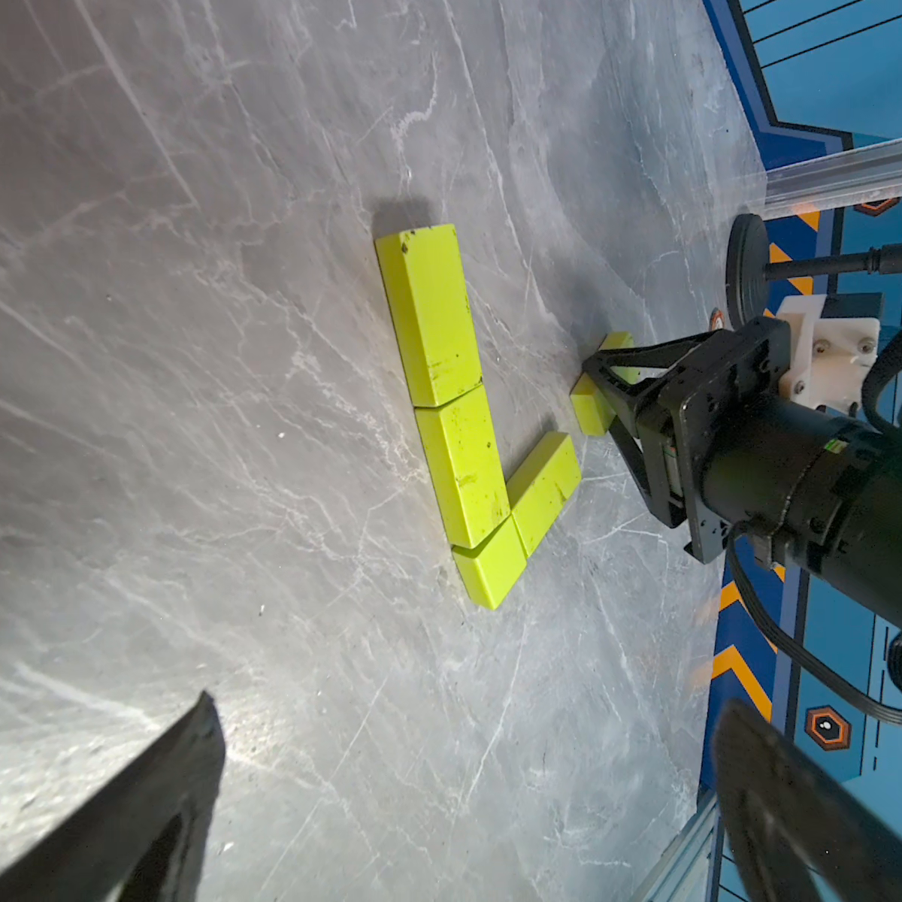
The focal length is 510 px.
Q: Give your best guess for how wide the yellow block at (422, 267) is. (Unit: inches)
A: around 1.2 inches
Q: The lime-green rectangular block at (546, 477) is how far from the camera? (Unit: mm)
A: around 259 millimetres
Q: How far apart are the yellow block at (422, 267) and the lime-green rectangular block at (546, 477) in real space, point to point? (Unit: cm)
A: around 12.1 centimetres
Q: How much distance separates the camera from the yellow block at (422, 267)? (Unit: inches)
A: around 7.2 inches
